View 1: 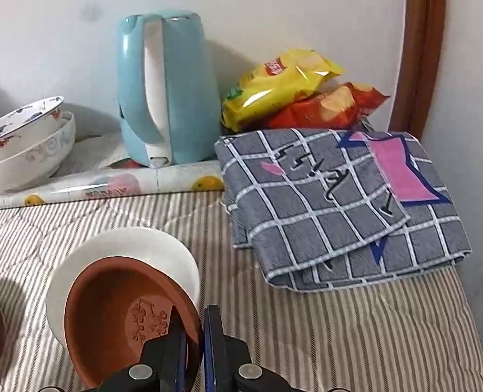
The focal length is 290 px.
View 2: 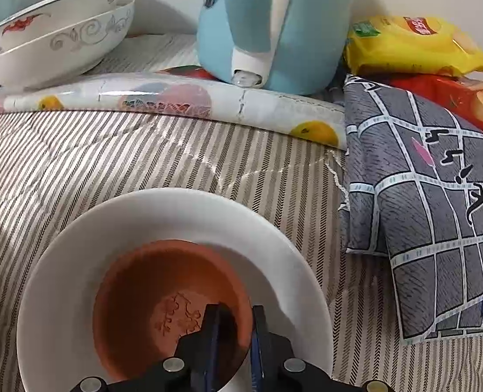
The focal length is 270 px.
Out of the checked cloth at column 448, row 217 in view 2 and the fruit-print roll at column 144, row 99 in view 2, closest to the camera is the checked cloth.
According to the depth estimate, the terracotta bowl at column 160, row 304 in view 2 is twelve centimetres from the camera.
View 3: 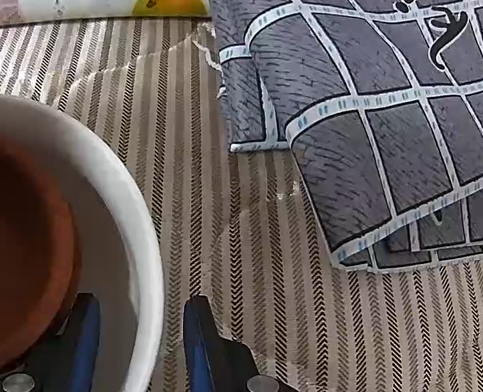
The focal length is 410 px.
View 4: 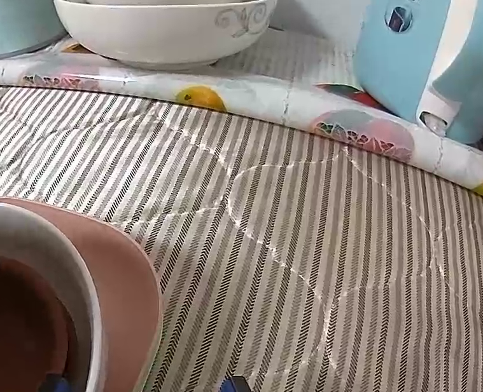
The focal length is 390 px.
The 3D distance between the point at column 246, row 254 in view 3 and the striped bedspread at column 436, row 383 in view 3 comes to ten centimetres.
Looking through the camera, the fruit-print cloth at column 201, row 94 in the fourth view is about twenty-nine centimetres away.
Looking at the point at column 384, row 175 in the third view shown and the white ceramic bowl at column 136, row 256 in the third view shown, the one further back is the point at column 384, row 175 in the third view shown.
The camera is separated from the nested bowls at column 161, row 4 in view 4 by twenty-seven centimetres.
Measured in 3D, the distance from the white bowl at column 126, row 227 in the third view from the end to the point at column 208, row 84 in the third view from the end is fourteen centimetres.
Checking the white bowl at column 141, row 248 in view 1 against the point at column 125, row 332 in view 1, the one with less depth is the point at column 125, row 332 in view 1.
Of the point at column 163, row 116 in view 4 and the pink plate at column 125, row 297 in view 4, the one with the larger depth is the point at column 163, row 116 in view 4.
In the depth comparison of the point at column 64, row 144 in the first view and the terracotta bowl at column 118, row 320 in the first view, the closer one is the terracotta bowl at column 118, row 320 in the first view.
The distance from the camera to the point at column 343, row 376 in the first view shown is twenty centimetres.
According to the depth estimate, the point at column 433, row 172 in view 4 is twenty-nine centimetres from the camera.
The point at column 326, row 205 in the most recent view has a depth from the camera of twenty-six centimetres.
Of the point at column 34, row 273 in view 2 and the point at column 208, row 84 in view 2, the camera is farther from the point at column 208, row 84 in view 2.
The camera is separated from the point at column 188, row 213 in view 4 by twenty-four centimetres.
